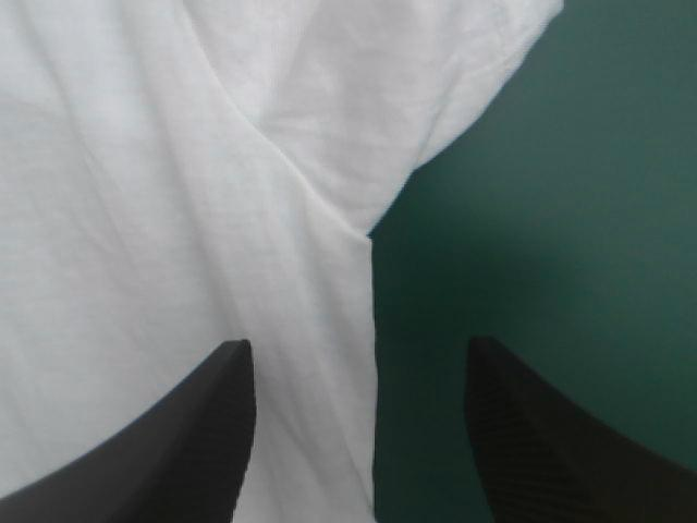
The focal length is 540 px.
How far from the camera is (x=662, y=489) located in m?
0.064

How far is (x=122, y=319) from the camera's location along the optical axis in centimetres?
15.1

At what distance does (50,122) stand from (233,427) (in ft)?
0.310

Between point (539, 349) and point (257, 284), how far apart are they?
79mm

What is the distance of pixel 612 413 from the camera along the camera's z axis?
0.150 meters

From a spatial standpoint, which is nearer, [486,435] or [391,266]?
[486,435]

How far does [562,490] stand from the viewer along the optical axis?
0.071m

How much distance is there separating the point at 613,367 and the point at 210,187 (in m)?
0.119

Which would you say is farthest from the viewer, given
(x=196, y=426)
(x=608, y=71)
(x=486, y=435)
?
(x=608, y=71)

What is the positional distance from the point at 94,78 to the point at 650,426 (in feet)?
0.575

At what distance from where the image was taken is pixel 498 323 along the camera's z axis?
147 mm

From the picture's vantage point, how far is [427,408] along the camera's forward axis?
0.153 m

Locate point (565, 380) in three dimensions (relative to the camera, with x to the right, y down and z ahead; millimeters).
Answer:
(60, 40, 149)

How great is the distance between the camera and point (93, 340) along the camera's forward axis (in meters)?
0.152

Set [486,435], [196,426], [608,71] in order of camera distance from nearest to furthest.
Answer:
1. [196,426]
2. [486,435]
3. [608,71]

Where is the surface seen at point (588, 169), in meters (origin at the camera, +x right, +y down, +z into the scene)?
(0.062, -0.017, 0.139)

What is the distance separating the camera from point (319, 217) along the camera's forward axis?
14.4 centimetres

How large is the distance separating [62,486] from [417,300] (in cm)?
9.8

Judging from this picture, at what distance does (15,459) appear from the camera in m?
0.158

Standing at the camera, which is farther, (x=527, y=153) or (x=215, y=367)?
(x=527, y=153)

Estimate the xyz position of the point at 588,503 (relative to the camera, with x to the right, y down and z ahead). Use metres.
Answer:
(0.028, 0.031, 0.063)

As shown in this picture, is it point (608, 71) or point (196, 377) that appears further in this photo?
point (608, 71)

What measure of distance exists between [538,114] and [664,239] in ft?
0.152
